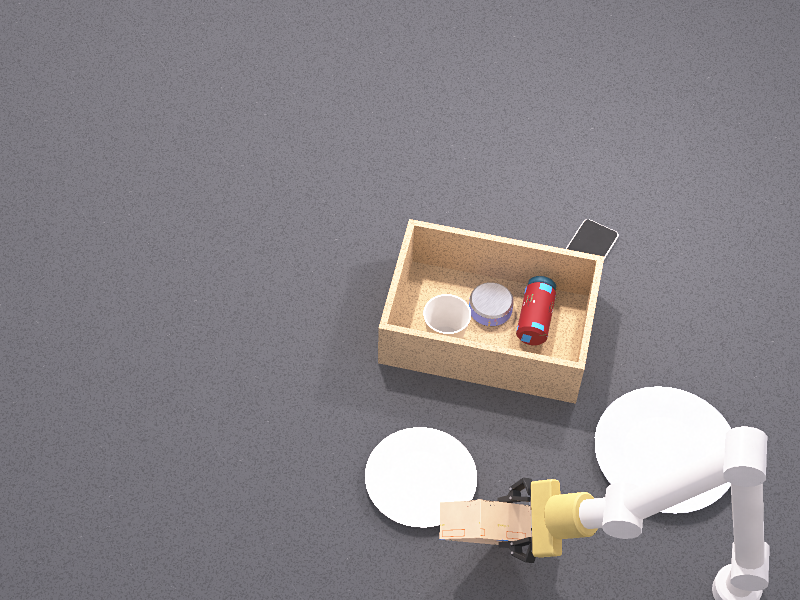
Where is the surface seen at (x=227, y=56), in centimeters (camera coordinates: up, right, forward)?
(53.7, -38.0, 317.4)

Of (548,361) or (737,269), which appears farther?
(737,269)

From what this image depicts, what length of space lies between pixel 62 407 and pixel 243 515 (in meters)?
0.41

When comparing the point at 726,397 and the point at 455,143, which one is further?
the point at 455,143

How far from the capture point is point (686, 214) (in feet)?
9.69

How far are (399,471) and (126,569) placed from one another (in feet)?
1.67

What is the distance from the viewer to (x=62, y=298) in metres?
2.79

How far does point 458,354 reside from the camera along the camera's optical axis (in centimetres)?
264.1

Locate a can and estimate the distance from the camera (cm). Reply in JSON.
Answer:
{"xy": [491, 304], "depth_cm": 276.5}

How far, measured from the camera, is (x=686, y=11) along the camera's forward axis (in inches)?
129.58

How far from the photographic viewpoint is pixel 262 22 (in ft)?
10.62

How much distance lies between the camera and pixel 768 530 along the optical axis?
8.361ft

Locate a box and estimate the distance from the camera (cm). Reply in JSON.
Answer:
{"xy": [484, 521], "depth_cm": 234.7}

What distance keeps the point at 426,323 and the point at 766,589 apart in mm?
765

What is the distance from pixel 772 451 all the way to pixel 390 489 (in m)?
0.71

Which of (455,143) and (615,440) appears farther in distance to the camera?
(455,143)

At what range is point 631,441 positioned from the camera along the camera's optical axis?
2.64 metres

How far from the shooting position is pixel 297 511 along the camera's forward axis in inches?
100.25

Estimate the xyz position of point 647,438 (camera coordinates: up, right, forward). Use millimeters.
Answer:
(-255, 455, 2644)
